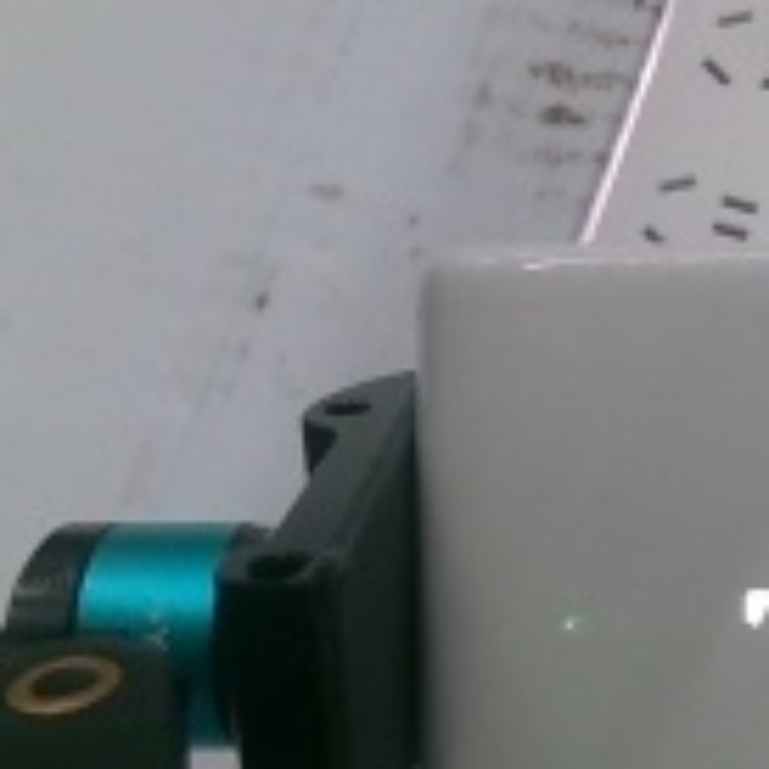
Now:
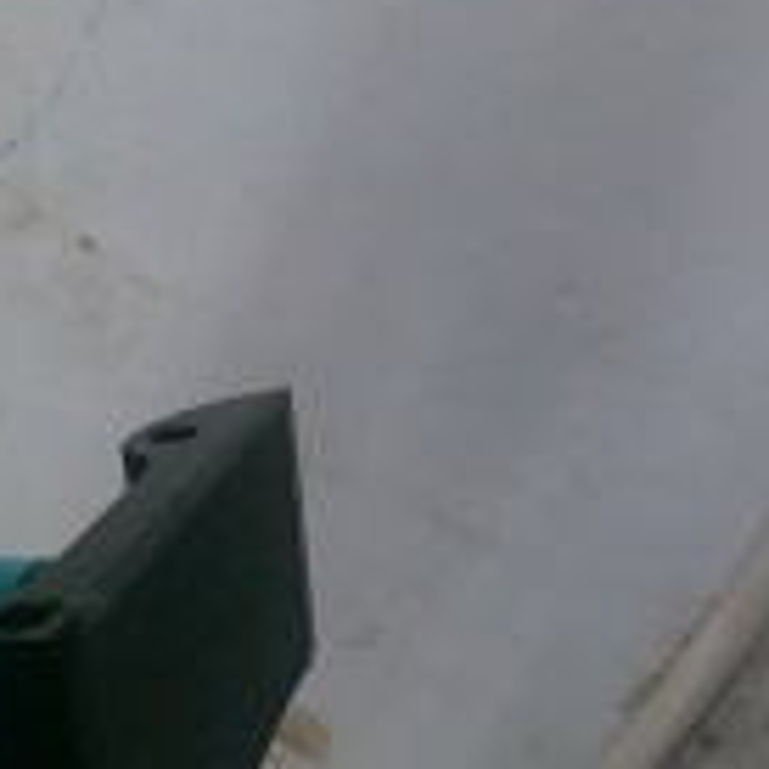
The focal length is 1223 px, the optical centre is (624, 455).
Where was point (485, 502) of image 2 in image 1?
out of view
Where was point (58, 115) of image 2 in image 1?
out of view
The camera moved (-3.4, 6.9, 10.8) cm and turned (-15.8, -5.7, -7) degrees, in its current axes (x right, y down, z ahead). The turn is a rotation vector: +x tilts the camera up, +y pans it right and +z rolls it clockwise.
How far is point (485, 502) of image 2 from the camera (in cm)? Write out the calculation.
In image 1: out of view, so can't triangulate
Depth ≈ 18.0 cm
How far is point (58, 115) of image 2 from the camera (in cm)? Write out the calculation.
In image 1: out of view, so can't triangulate
Depth ≈ 18.8 cm
